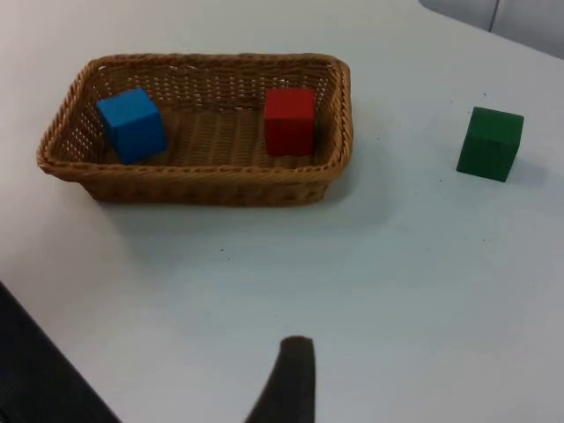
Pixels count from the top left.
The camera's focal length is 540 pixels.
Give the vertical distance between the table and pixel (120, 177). 60 mm
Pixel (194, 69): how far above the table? 52 mm
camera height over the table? 391 mm
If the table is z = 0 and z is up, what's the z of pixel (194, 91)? 28 mm
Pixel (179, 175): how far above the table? 62 mm
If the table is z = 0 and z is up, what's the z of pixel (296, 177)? 61 mm
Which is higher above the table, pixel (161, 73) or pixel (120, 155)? pixel (161, 73)
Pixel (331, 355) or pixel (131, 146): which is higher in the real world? pixel (131, 146)
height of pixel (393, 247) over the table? 0 mm
